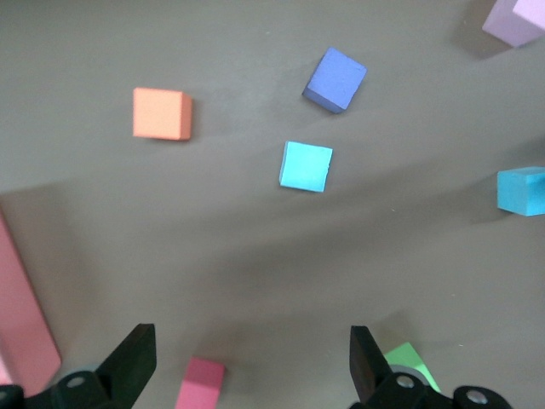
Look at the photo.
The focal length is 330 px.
How far away from the viewer does the spot at (197, 125) sit?

48.4 centimetres.

Quick check: how far is the spot at (190, 220) from the spot at (197, 125)?

14.3 centimetres.

Say the depth of the spot at (260, 200).

50.9 centimetres.

Need depth of the spot at (71, 323) from the camera.

53.8 centimetres.

how far is the spot at (462, 191) from the spot at (443, 377) in real life

33.5 centimetres.

The spot at (462, 191) — depth?

51.8 centimetres.

is the spot at (413, 315) closer than 110 centimetres to the camera
Write 1 for yes and 0 for no.

1

From where this photo was taken, how far away is the spot at (190, 220)?

51.1 centimetres.

